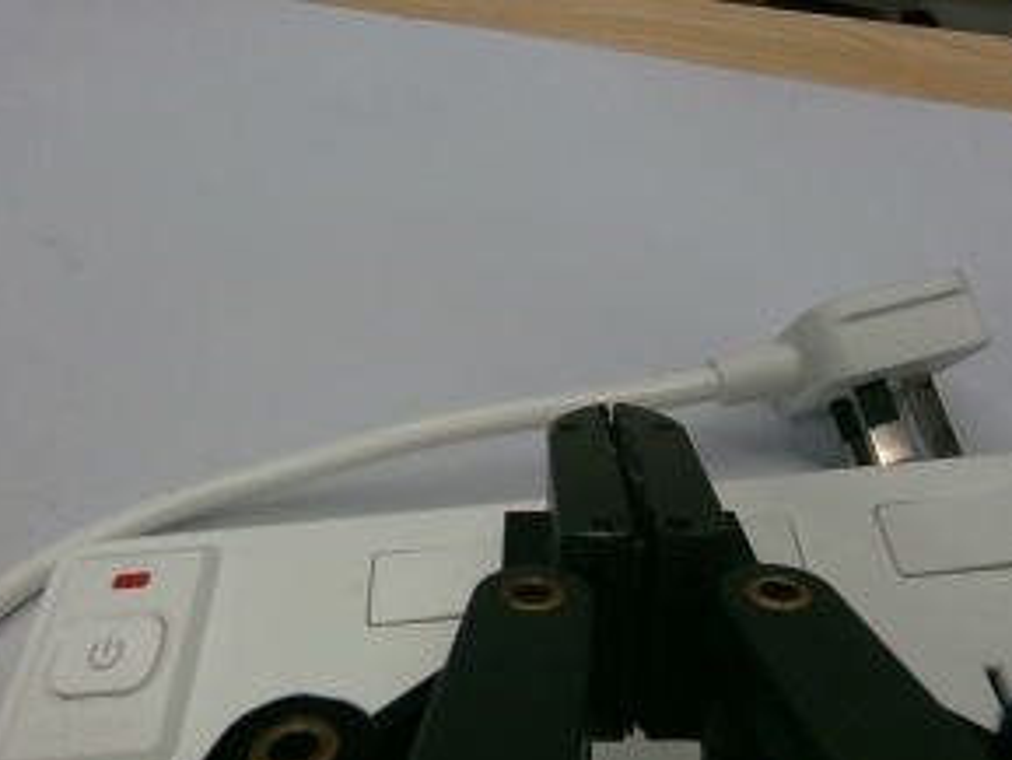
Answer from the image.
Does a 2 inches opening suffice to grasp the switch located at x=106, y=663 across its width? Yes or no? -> Yes.
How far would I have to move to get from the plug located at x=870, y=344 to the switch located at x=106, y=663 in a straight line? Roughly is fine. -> 6 inches.
